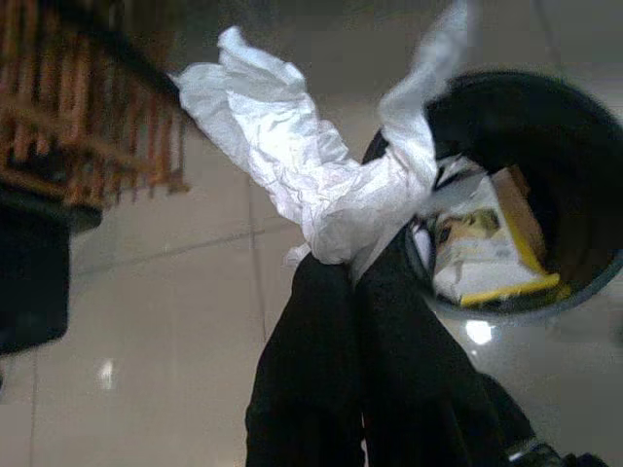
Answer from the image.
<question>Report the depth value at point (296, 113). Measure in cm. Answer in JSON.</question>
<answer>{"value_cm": 10.3}</answer>
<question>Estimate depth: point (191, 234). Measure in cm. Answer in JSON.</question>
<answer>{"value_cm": 76.4}</answer>
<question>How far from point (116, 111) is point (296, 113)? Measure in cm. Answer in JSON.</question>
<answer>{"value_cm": 80.2}</answer>
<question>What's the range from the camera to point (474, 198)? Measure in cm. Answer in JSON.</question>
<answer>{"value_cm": 50.3}</answer>
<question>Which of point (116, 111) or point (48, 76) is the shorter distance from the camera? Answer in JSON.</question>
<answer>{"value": "point (48, 76)"}</answer>
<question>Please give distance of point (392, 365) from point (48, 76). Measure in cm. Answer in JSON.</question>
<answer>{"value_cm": 69.0}</answer>
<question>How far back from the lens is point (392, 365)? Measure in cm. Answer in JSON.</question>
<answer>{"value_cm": 6.1}</answer>
